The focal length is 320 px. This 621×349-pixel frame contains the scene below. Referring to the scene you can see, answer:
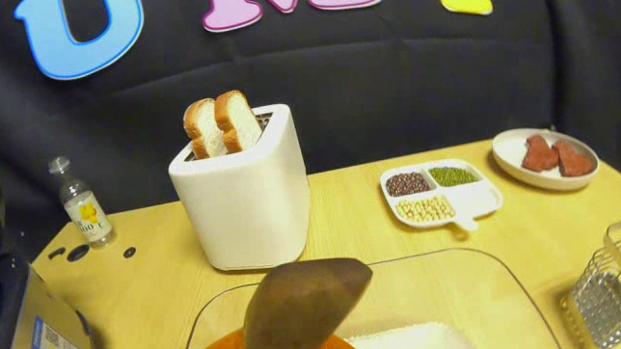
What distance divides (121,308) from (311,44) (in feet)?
1.926

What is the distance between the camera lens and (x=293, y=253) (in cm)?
34.4

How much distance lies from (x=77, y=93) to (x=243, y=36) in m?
0.363

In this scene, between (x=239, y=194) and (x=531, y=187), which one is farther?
(x=531, y=187)

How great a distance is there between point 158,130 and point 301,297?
0.590 metres

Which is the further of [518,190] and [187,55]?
[187,55]

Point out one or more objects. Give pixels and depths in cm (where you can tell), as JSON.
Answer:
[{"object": "clear rice tray", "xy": [523, 336]}, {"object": "wooden spoon", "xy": [295, 316], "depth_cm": 7.3}]

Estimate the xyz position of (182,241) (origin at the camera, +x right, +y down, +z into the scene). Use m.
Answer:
(-0.190, 0.114, 0.425)

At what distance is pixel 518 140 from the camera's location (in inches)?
19.81

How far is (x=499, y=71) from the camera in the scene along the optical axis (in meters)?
0.628

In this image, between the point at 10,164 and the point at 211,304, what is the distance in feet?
1.997

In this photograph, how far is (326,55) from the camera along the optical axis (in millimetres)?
561

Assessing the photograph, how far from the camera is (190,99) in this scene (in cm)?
55.1

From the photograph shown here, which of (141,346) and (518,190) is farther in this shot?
(518,190)

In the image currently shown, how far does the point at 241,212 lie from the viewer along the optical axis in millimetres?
306

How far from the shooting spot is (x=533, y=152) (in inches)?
17.75

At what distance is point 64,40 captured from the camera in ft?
1.352

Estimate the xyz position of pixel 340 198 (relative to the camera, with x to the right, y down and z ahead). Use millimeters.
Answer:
(47, 40, 469)
